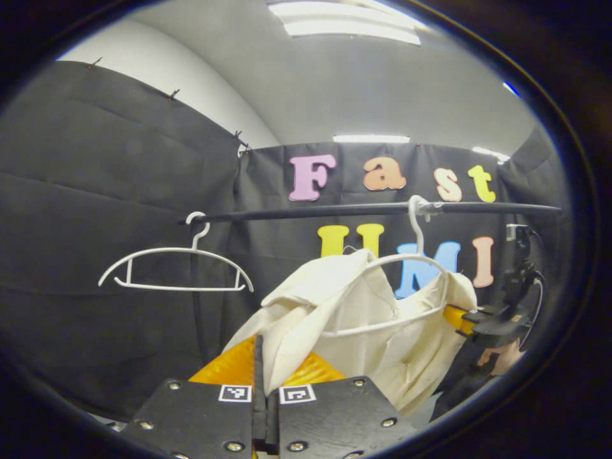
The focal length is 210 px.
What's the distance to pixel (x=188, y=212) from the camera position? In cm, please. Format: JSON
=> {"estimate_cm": 90.7}
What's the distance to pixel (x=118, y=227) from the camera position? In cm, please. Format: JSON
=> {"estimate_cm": 54.8}
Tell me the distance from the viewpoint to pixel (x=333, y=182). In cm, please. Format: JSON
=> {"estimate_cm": 115.3}
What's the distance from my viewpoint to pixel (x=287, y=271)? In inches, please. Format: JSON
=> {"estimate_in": 41.2}
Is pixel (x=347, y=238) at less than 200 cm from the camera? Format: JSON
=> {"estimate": true}
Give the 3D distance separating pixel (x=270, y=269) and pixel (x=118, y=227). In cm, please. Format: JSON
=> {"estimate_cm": 78.7}
